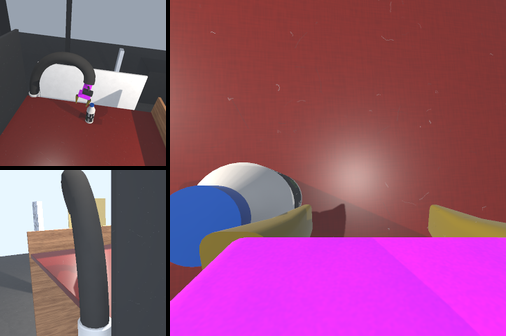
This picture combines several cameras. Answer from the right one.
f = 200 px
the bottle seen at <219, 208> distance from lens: 8.2 centimetres.
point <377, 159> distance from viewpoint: 25.8 centimetres.
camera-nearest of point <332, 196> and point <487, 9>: Point <332, 196>.
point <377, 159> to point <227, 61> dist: 21.1 centimetres.
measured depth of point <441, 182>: 26.5 centimetres.
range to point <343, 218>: 24.6 centimetres.
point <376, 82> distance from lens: 26.7 centimetres.
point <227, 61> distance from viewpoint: 24.7 centimetres.
